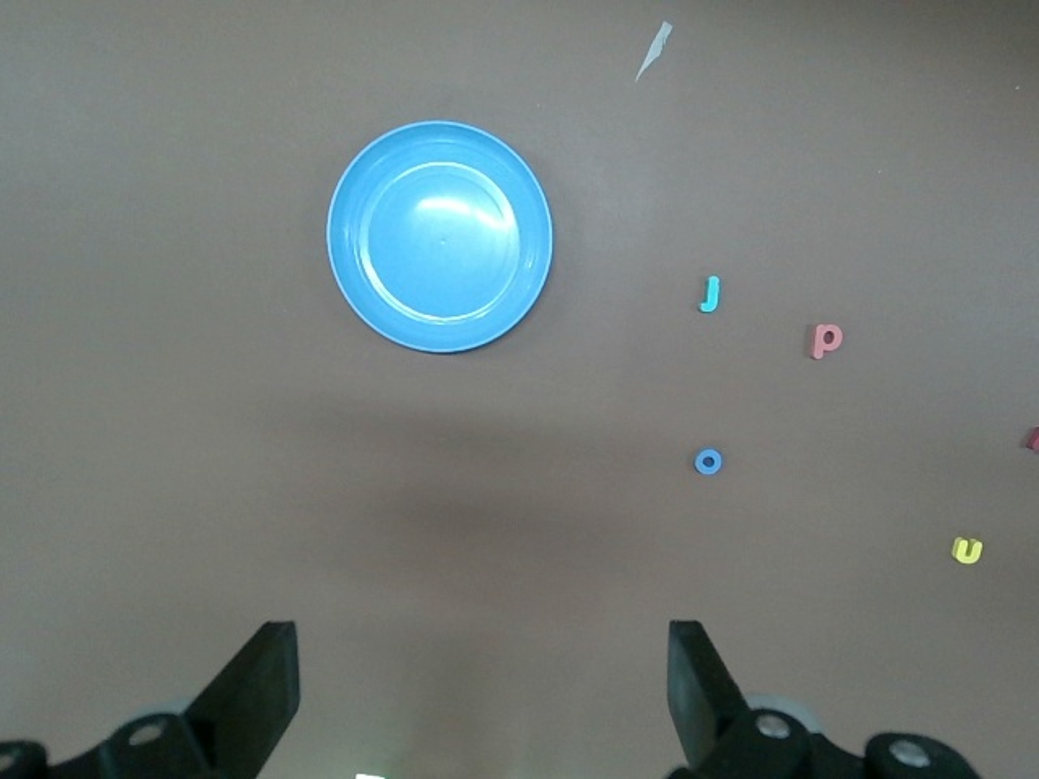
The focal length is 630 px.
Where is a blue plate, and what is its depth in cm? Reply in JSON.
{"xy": [439, 215], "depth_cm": 56.5}
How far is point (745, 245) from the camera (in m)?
0.574
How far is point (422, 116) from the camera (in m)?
0.557
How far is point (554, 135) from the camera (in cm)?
55.9
